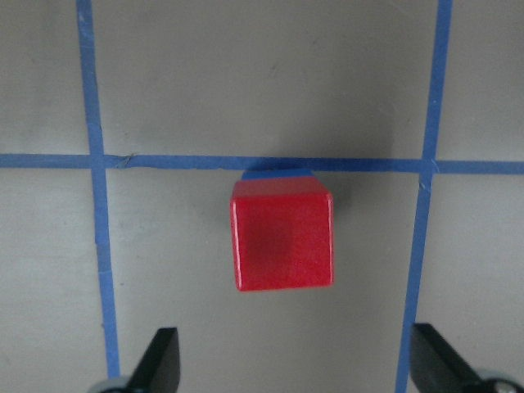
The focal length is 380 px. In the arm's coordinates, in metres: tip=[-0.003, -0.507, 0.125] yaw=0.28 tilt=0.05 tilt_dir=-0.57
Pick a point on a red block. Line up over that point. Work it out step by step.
Red block: at (281, 214)
Spot straight below the gripper: (274, 248)
Gap right in the image ≈ -0.001 m
Gap up in the image ≈ 0.044 m
Image right, in the arm's axes = (cos(yaw), sin(yaw)) = (cos(0.28), sin(0.28)) = (0.961, 0.276)
Image up, in the arm's axes = (-sin(yaw), cos(yaw)) = (-0.276, 0.961)
Move = gap right · image right + gap up · image up = -0.001 · (0.961, 0.276) + 0.044 · (-0.276, 0.961) = (-0.013, 0.042) m
Target = tip + move = (-0.003, -0.507) + (-0.013, 0.042) = (-0.016, -0.465) m
Length of the move = √((-0.013)² + 0.042²) = 0.044 m
Lined up before moving (within 0.02 m)? 0.044 ≥ 0.02, so no
